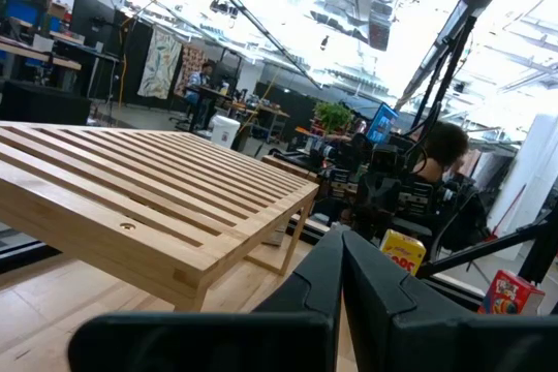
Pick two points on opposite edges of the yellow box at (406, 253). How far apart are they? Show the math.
Actual size ≈ 8.0 cm
Opposite edges: (382, 241), (422, 261)
Size in the image = √((422 - 382)² + (261 - 241)²) = 45 px
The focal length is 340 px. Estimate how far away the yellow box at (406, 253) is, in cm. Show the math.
Depth = focal length × actual size / size in the image = 340 × 8.0 / 45 = 60.4 cm
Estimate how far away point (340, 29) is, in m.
5.149
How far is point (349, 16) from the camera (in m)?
5.050
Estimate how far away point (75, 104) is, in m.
2.872
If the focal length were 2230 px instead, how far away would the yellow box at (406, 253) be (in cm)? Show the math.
Depth = focal length × actual size / size in the image = 2230 × 8.0 / 45 = 396.4 cm
